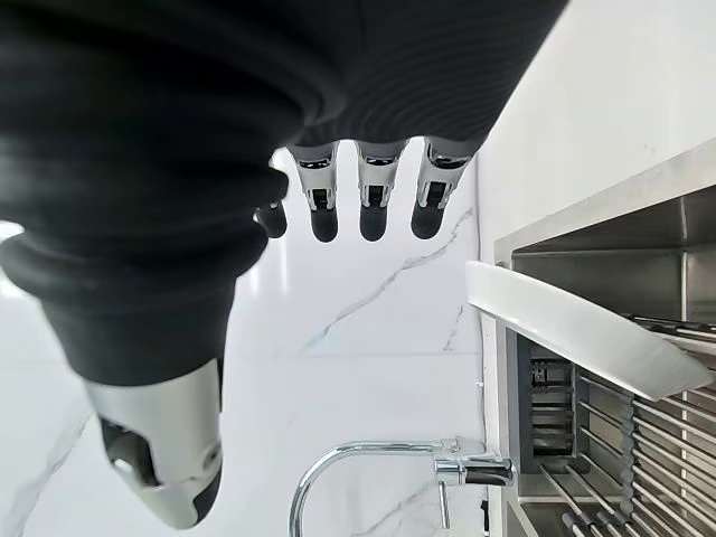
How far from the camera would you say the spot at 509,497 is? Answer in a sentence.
Looking through the camera, the spot at 509,497 is about 444 mm away.

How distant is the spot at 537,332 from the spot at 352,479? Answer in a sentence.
A string stretched from the spot at 352,479 to the spot at 537,332 would measure 492 mm.

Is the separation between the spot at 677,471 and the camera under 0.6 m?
Yep.

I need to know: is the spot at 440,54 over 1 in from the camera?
Yep.

